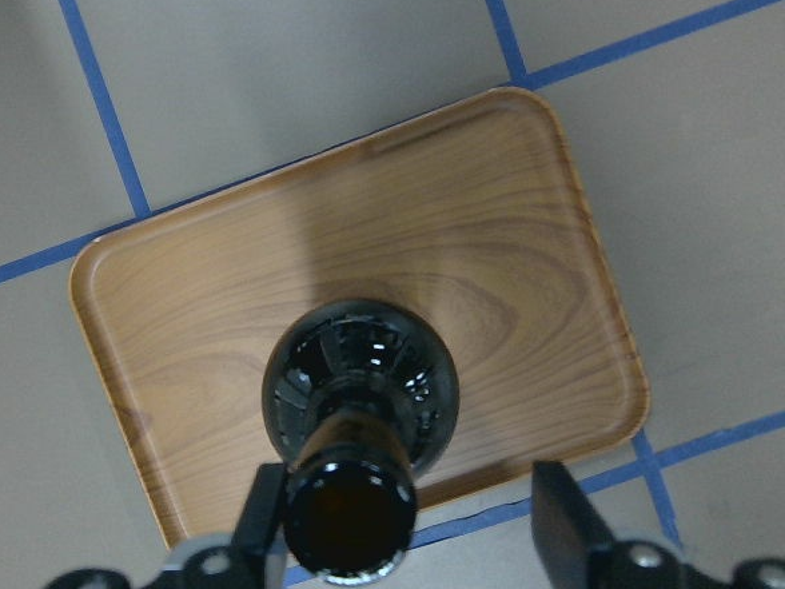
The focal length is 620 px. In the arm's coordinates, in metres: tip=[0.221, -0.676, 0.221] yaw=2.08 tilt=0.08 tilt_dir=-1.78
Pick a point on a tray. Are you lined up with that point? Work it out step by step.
Tray: at (451, 215)
Where the gripper would land: (409, 492)
Offset right in the image ≈ 0.031 m
Offset up in the image ≈ 0.078 m
Image right, in the arm's axes = (cos(yaw), sin(yaw)) = (cos(2.08), sin(2.08)) = (-0.487, 0.873)
Image up, in the arm's axes = (-sin(yaw), cos(yaw)) = (-0.873, -0.487)
Move = offset right · image right + offset up · image up = 0.031 · (-0.487, 0.873) + 0.078 · (-0.873, -0.487) = (-0.083, -0.011) m
New position = tip + move = (0.221, -0.676) + (-0.083, -0.011) = (0.138, -0.687) m
Length of the move = √((-0.083)² + (-0.011)²) = 0.084 m
Lined up (within 0.02 m)? 0.084 ≥ 0.02, so no
